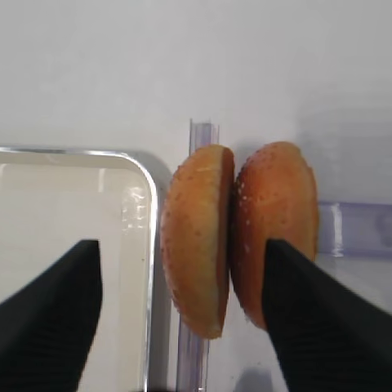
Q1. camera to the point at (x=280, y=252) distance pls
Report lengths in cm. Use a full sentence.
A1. The picture puts the point at (x=280, y=252) at a depth of 10.8 cm.

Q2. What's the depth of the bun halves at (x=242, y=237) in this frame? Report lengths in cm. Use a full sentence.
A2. Measured from the camera, the bun halves at (x=242, y=237) are 18.2 cm away.

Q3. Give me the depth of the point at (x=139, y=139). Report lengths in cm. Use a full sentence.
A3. The point at (x=139, y=139) sits 27.4 cm from the camera.

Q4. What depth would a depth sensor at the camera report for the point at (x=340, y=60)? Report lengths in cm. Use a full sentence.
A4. The picture puts the point at (x=340, y=60) at a depth of 25.0 cm.

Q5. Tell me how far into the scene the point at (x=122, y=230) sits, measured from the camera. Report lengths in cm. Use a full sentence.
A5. From the viewpoint of this photo, the point at (x=122, y=230) is 27.6 cm away.

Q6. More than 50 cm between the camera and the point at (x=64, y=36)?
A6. Nope

